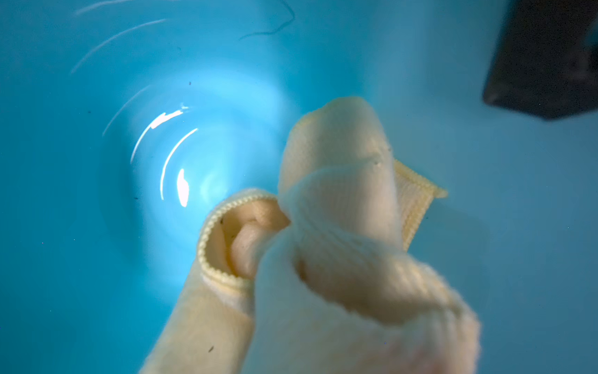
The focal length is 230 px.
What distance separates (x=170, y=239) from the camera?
17.1 centimetres

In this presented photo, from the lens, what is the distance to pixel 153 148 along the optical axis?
148 mm

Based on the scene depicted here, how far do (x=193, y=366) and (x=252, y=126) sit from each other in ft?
0.379

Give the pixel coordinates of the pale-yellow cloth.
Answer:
(338, 201)

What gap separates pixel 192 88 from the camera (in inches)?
5.30

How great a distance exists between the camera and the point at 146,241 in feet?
0.545

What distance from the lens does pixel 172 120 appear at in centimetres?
14.5

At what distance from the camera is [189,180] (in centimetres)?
16.2

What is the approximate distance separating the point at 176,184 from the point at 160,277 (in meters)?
0.067

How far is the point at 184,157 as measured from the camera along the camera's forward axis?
0.512ft

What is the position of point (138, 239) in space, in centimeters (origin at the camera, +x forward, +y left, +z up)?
(16.4, 10.9, -3.4)

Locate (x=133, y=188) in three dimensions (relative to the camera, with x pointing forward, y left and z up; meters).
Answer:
(0.153, 0.105, -0.001)

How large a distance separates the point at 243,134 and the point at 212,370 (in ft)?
0.382

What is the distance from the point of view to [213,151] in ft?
0.519
